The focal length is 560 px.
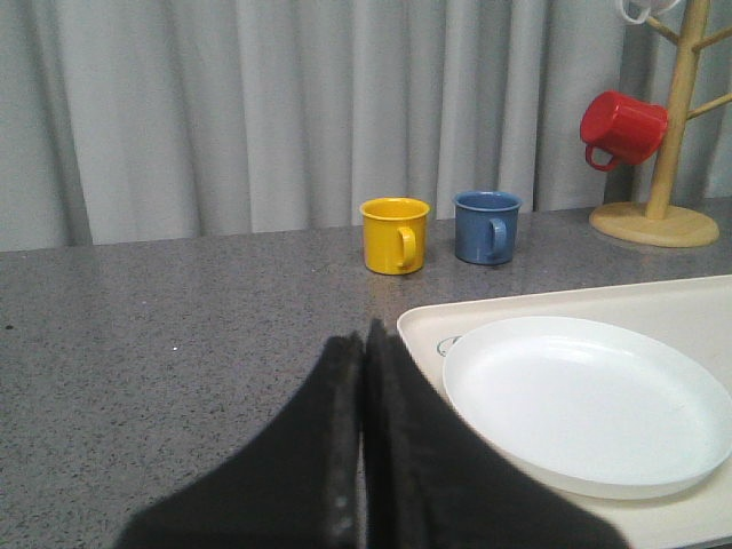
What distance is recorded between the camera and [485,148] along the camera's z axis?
0.798m

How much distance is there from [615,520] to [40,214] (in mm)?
699

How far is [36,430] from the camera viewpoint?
38.5cm

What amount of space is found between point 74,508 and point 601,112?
0.665 m

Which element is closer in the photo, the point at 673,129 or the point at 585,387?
the point at 585,387

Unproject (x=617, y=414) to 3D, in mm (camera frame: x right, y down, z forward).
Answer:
(171, 113, 388)

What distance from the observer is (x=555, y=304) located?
545 mm

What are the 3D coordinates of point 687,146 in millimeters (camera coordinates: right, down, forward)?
(464, -148, 817)

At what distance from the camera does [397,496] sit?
2.73 inches

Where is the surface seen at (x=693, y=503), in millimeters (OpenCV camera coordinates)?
(181, 142, 313)

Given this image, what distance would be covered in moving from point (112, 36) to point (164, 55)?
0.057 m

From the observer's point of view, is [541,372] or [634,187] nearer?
[541,372]

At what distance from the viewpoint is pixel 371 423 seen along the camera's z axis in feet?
0.323

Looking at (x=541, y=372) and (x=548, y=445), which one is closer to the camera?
(x=548, y=445)

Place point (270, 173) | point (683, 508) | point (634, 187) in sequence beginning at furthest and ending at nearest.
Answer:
point (634, 187) → point (270, 173) → point (683, 508)

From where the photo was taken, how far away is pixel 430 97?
0.759 meters

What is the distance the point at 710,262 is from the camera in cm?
64.7

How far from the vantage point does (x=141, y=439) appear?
0.374m

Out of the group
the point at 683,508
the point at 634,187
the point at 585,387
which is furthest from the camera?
the point at 634,187

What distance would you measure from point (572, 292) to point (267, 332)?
0.973 ft

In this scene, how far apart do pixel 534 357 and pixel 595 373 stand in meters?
0.046

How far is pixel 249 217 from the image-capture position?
770mm

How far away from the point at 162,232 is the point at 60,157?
151mm
